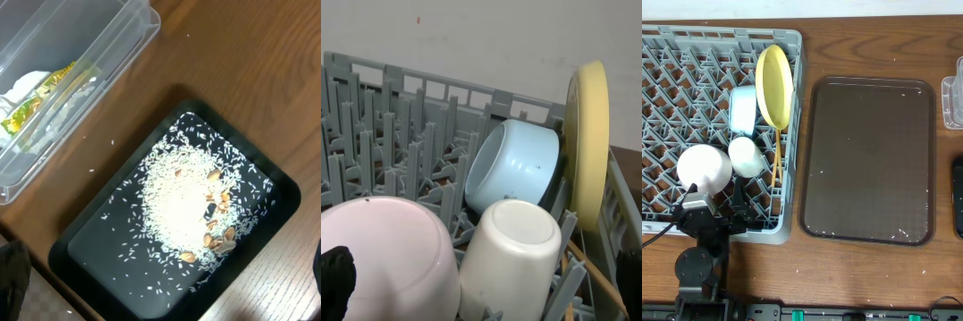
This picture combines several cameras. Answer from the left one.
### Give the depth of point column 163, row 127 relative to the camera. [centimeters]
37.7 centimeters from the camera.

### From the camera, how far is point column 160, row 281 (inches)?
Its depth is about 14.8 inches.

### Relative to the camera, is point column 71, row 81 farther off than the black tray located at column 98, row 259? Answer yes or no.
No.

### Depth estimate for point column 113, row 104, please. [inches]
Point column 113, row 104 sits about 15.1 inches away.

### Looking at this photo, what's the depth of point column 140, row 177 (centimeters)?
The depth is 37.8 centimeters.

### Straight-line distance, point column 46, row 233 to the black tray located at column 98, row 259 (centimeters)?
Looks like 7.7 centimeters.

